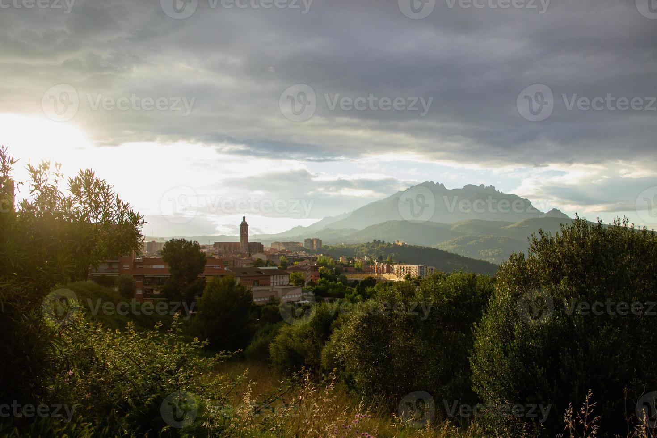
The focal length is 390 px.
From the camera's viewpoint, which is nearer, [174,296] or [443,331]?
[443,331]

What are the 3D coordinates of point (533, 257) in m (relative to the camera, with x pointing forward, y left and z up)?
(12.29, -6.50, -1.23)

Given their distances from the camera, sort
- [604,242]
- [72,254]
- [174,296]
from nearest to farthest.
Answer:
[72,254], [604,242], [174,296]

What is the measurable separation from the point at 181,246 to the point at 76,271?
44.8 meters

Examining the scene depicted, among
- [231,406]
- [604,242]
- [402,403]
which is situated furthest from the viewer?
[402,403]

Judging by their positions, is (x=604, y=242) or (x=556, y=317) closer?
(x=556, y=317)

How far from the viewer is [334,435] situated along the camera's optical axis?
186 inches

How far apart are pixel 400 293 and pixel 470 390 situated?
4.99 m

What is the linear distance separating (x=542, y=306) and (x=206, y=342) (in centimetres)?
837

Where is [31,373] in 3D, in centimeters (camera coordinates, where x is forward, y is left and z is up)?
(418, 320, -167)

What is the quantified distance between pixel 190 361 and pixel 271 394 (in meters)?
1.40

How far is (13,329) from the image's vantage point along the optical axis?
409cm

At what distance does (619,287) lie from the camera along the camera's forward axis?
10.9 metres

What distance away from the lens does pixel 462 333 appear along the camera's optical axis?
49.1 ft

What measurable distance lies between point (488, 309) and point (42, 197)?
34.8ft

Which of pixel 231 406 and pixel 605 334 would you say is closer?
pixel 231 406

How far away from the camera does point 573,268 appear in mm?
11445

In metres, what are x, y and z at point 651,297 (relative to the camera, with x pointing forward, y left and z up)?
(11.03, -9.20, -2.25)

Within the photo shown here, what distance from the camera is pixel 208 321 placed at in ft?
104

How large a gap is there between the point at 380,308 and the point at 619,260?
884cm

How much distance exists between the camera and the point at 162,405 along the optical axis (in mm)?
4801

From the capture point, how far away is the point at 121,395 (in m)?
4.91

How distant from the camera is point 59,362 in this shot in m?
4.79
